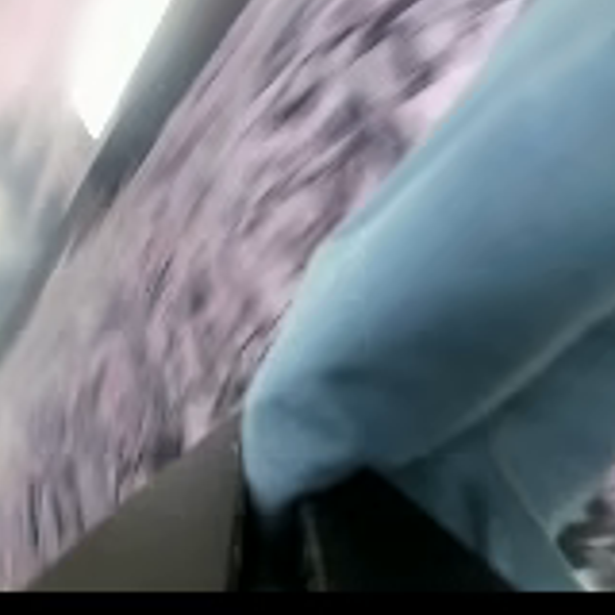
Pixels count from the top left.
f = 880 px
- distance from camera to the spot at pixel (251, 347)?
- Roughly 61.1 centimeters from the viewpoint.
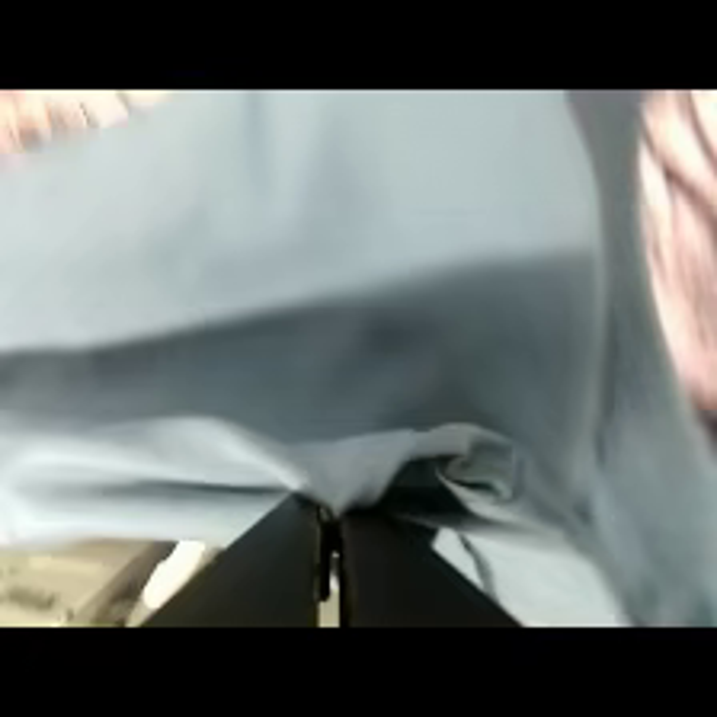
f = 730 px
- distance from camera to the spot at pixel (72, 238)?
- Roughly 29.0 centimeters from the viewpoint.
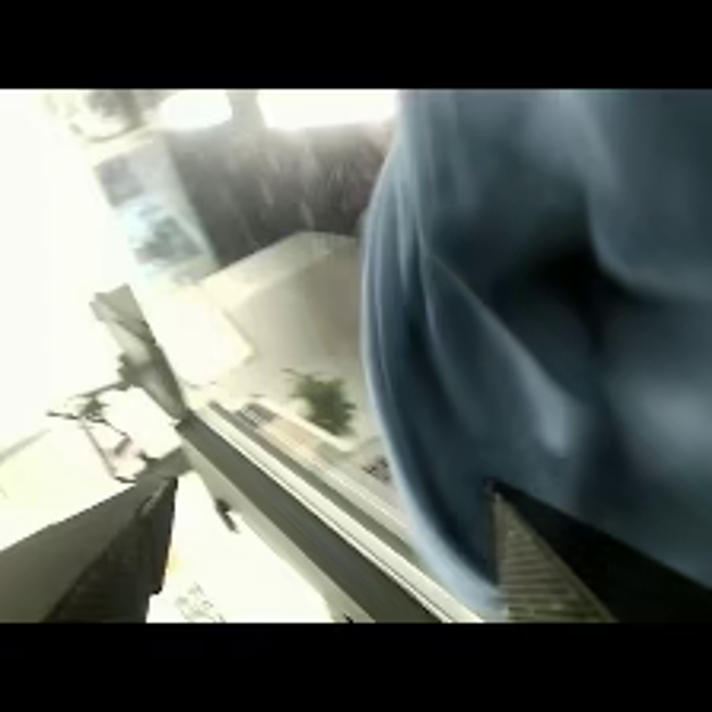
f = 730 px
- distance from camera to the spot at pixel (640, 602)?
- Roughly 12.5 centimeters from the viewpoint.
